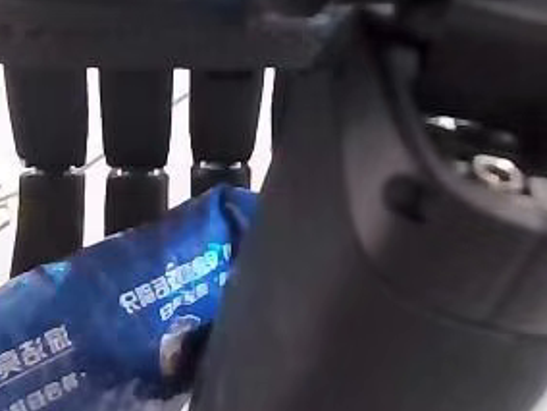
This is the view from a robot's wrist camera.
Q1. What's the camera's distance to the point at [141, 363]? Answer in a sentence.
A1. The distance between the camera and the point at [141, 363] comes out to 10.7 cm.

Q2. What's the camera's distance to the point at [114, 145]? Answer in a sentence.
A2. The distance between the camera and the point at [114, 145] comes out to 14.5 cm.

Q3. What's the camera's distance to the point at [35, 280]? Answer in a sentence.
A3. The distance between the camera and the point at [35, 280] comes out to 10.9 cm.

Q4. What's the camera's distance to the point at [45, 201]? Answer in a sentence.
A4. The distance between the camera and the point at [45, 201] comes out to 14.2 cm.

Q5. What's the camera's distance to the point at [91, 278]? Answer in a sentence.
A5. The distance between the camera and the point at [91, 278] comes out to 11.1 cm.

